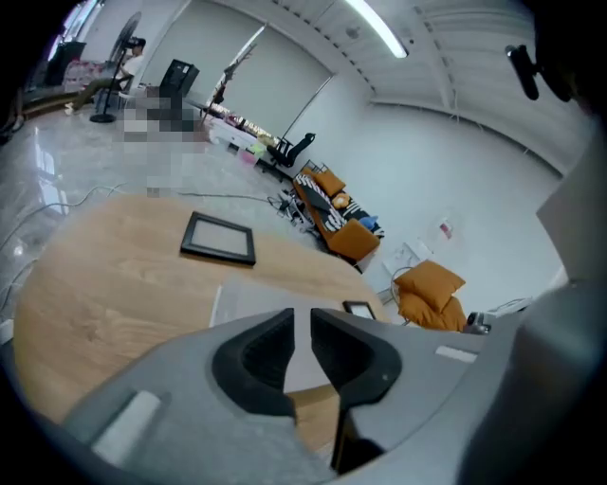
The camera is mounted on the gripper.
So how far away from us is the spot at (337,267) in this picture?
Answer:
roughly 55.7 centimeters
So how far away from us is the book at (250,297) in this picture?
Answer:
roughly 24.7 centimeters
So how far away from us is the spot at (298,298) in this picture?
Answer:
roughly 31.9 centimeters
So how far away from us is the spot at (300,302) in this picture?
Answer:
roughly 31.3 centimeters
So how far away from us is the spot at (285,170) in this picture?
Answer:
roughly 307.8 centimeters
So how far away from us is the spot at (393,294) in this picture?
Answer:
roughly 86.4 centimeters
